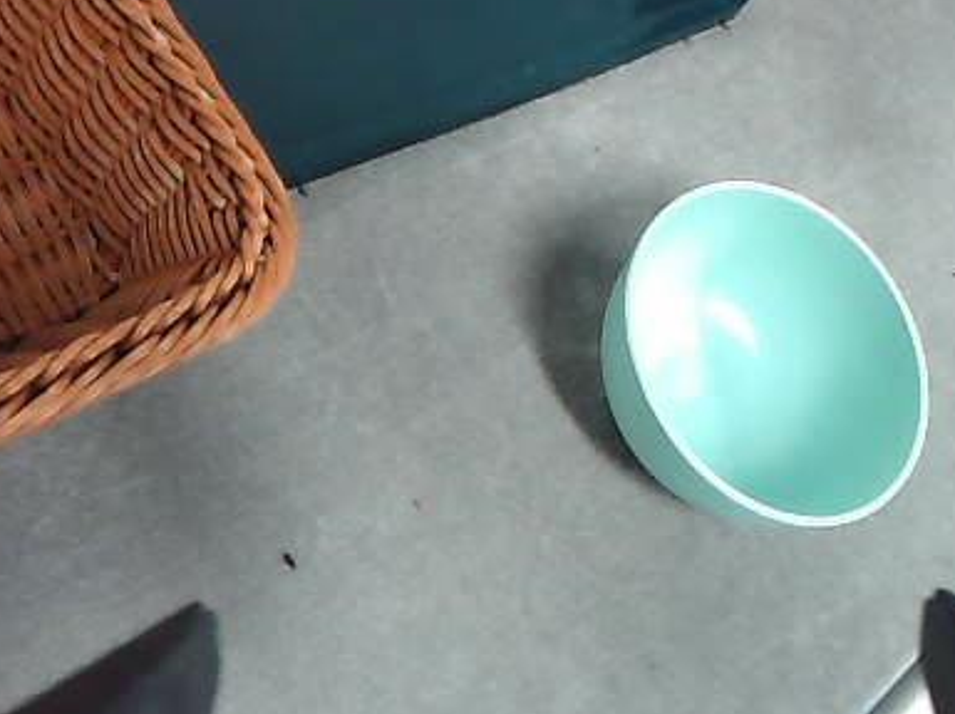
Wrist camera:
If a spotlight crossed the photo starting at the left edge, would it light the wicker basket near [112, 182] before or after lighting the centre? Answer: before
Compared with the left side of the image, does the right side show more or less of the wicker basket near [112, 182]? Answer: less
